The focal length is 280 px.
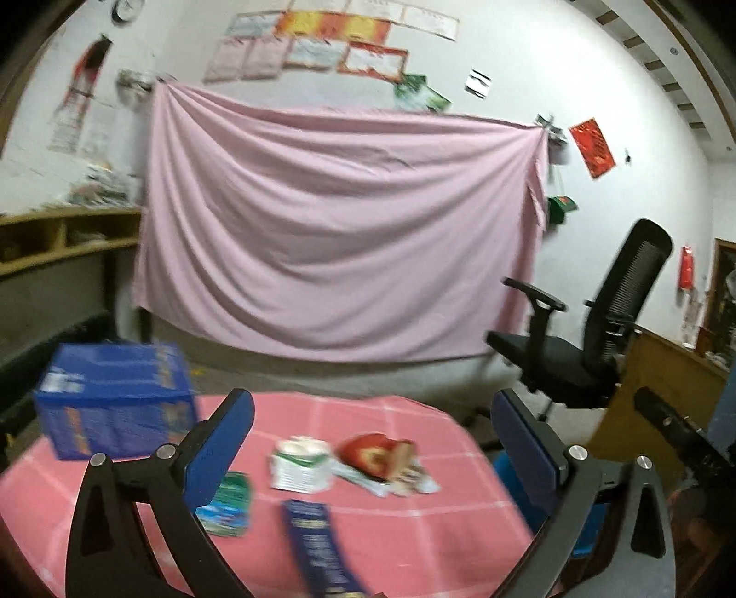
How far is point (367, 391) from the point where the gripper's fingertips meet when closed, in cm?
117.5

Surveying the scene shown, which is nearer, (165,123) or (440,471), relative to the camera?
(440,471)

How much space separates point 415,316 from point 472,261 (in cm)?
33.0

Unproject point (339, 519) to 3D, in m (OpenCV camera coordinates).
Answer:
(-0.025, 0.180, 0.194)

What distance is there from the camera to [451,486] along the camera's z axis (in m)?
0.26

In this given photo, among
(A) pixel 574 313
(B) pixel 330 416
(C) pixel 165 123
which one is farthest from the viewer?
(A) pixel 574 313

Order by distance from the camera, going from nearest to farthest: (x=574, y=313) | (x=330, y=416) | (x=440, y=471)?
(x=440, y=471) → (x=330, y=416) → (x=574, y=313)

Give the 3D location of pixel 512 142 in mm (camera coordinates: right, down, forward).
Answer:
(629, -734, 960)

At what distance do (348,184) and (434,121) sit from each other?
1.473ft

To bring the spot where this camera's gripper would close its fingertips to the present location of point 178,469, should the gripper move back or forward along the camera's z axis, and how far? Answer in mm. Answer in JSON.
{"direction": "back", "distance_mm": 77}

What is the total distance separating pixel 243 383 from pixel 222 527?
1.09 m

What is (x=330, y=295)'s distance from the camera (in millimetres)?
1069

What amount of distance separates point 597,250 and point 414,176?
1094mm

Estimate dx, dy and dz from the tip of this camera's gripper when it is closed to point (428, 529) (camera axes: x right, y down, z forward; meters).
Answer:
(0.053, 0.160, 0.061)

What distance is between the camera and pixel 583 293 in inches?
46.87

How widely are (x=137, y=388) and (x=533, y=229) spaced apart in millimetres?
1327

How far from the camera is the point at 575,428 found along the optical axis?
1181 mm

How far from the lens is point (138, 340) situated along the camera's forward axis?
1.06m

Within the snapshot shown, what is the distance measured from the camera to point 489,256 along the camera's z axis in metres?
1.10

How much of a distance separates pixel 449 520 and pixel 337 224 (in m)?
0.96

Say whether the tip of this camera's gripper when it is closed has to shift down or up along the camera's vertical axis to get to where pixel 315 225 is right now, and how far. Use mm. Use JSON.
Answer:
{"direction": "up", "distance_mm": 342}

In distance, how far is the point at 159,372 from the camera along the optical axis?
0.23 meters

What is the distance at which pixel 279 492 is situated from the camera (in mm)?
211

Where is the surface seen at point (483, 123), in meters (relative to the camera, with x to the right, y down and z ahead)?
(0.485, -0.796, 0.935)

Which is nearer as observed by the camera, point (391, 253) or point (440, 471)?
point (440, 471)

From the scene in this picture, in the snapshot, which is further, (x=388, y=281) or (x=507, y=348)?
(x=388, y=281)

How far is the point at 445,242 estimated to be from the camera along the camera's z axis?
1.07 m
